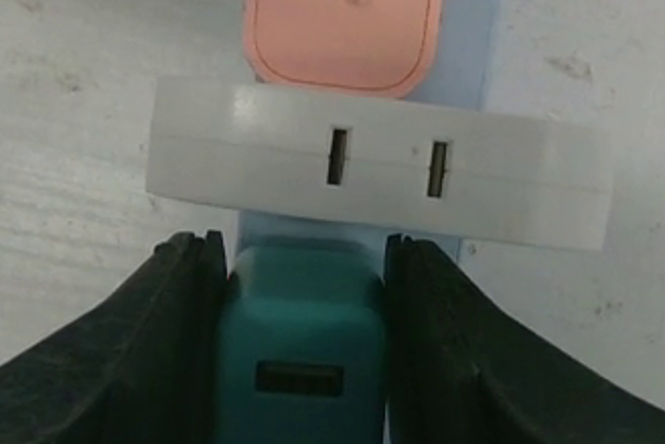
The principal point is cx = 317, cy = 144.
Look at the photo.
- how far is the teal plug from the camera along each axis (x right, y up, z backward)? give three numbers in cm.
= -0.4, -4.2, -12.5
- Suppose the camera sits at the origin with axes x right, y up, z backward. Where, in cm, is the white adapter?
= 0.7, -0.3, -11.2
